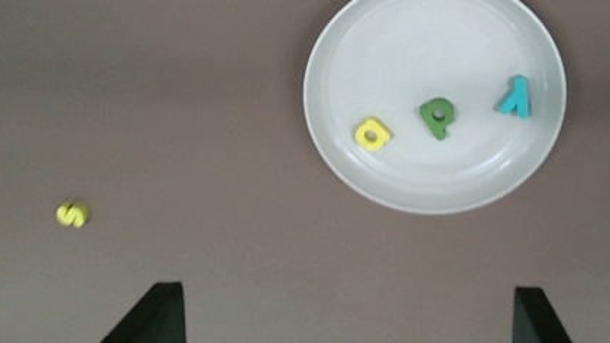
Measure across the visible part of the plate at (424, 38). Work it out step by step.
Physical size ~ 19.6 cm
Edge pixels: (304, 93), (565, 93)
Apparent size = 565 - 304 = 261 px
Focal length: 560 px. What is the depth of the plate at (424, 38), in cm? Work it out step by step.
Depth = focal length * physical size / apparent size = 560 * 19.6 / 261 = 42.1 cm
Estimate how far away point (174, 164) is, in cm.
49.4
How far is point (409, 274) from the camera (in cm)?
52.0
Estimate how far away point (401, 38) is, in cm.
42.7
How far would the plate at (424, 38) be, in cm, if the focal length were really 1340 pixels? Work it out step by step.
Depth = focal length * physical size / apparent size = 1340 * 19.6 / 261 = 100.6 cm
